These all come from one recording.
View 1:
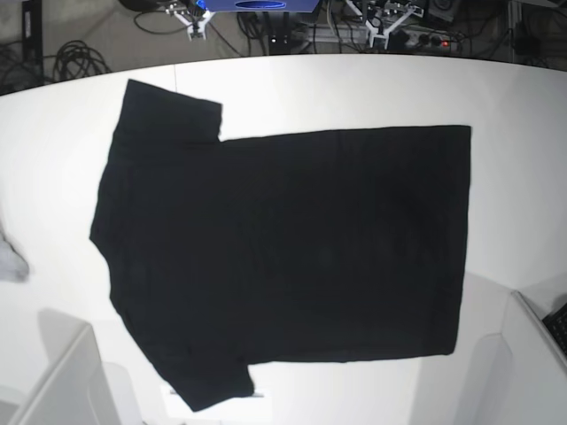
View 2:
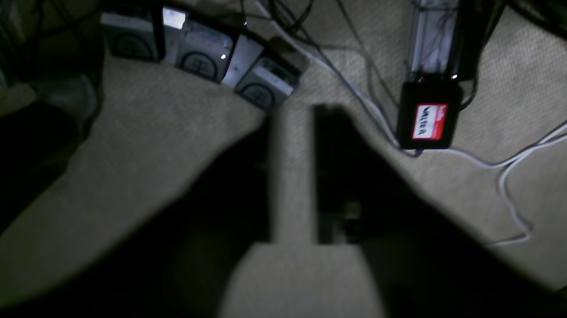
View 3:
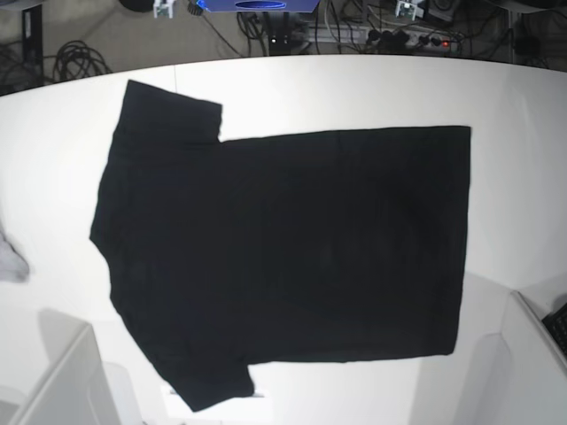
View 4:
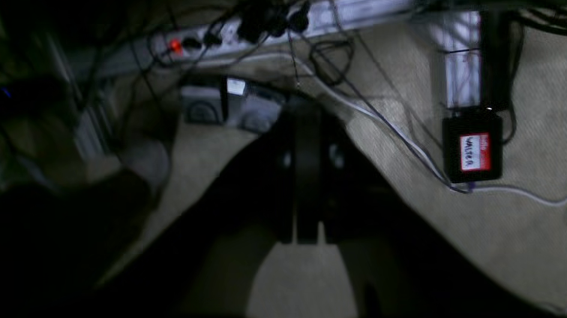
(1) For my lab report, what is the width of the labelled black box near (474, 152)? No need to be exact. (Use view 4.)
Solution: Measured across, the labelled black box near (474, 152) comes to 11 cm.
